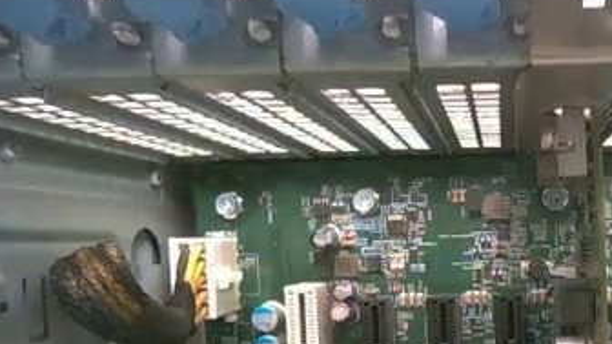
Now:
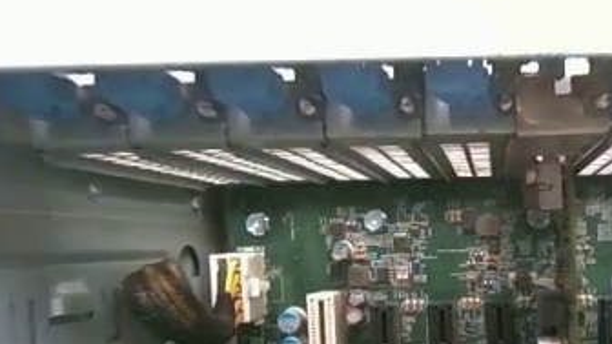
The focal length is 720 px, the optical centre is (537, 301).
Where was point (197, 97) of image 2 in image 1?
[112, 16]
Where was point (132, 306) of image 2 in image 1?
[61, 298]
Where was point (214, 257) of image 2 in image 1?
[174, 242]
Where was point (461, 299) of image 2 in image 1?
[466, 292]
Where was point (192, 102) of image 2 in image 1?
[104, 23]
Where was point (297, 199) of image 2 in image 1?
[276, 176]
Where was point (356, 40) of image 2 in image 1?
out of view
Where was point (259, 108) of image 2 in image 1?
[193, 28]
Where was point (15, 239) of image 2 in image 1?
out of view
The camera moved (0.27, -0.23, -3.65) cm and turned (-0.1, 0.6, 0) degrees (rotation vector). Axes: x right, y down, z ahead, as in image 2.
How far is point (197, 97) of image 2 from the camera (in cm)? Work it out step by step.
Match in image 1: (112, 16)
Lens distortion: too large to triangulate
Depth ≈ 14.4 cm
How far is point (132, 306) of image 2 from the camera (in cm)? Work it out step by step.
Match in image 1: (61, 298)
Lens distortion: too large to triangulate
Depth ≈ 18.9 cm
